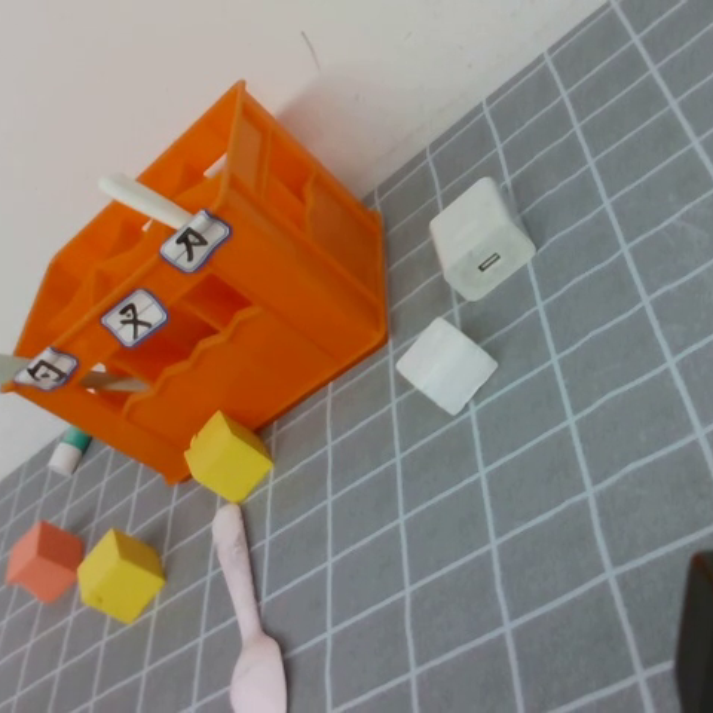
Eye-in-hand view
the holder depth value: 510 millimetres
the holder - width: 228 millimetres
